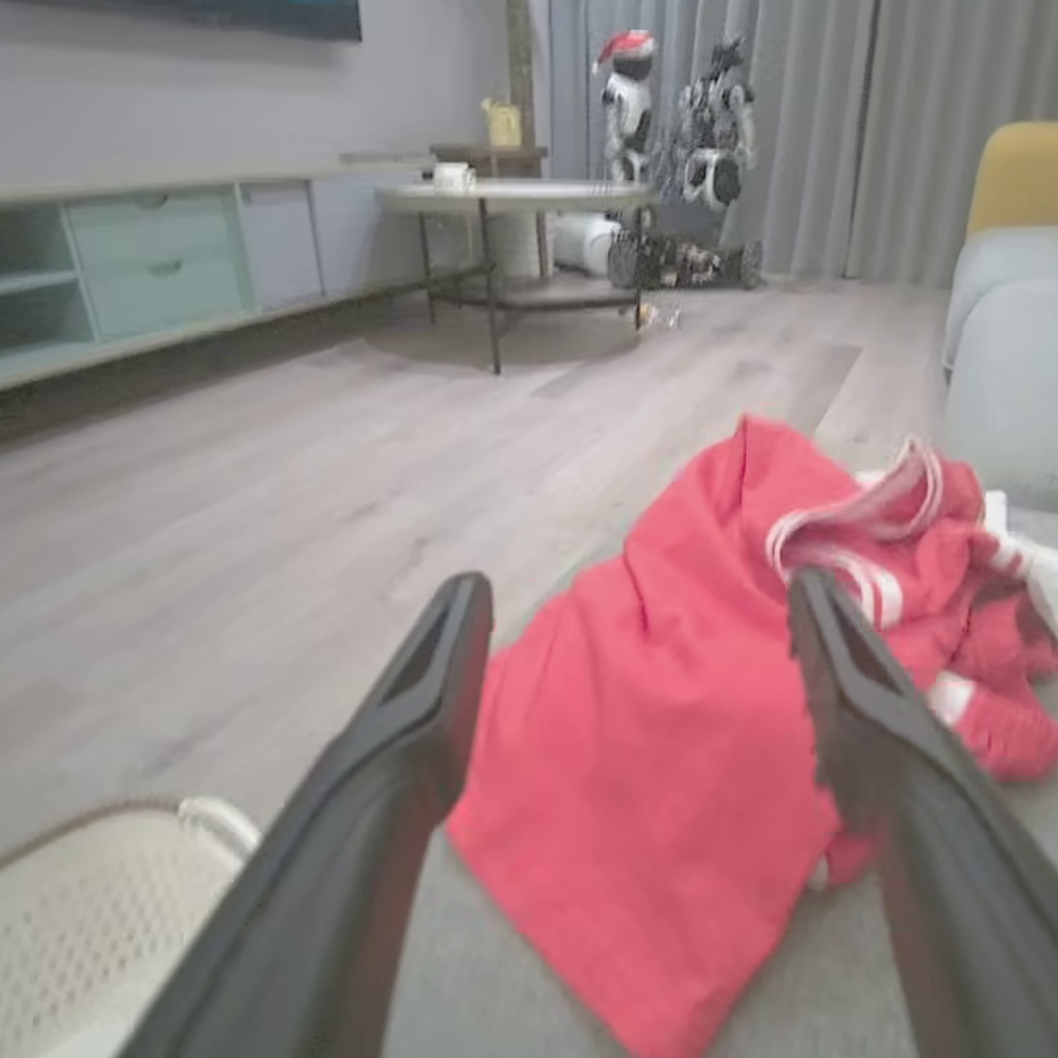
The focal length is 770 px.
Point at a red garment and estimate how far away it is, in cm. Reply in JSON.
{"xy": [644, 817], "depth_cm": 25.6}
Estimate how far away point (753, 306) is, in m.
2.980
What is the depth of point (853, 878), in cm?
25.6
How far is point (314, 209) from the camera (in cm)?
214.6
